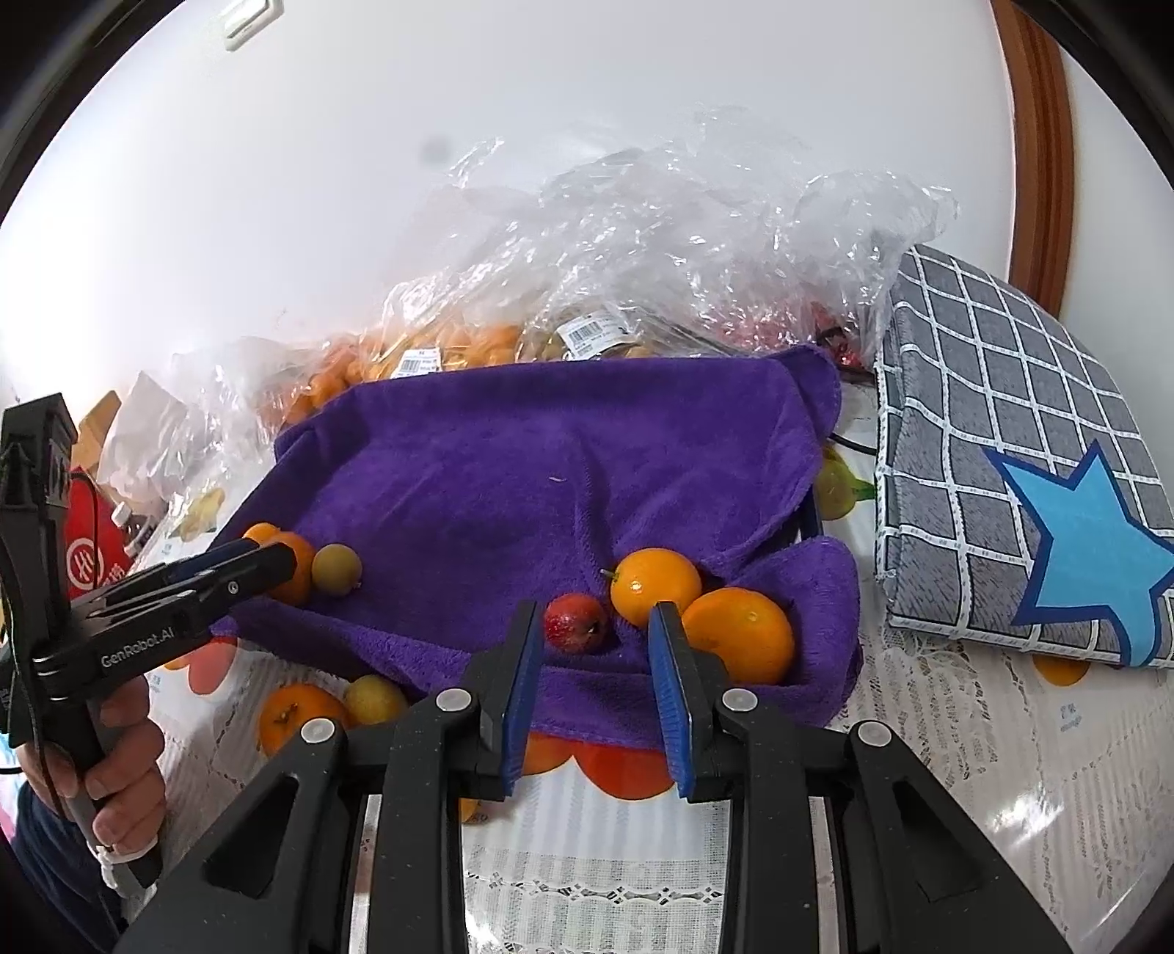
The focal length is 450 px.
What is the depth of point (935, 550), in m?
0.148
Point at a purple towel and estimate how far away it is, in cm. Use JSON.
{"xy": [478, 492], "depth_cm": 25.3}
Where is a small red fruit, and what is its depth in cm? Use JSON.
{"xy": [572, 621], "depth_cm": 16.0}
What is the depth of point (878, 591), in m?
0.166
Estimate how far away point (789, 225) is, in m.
0.229
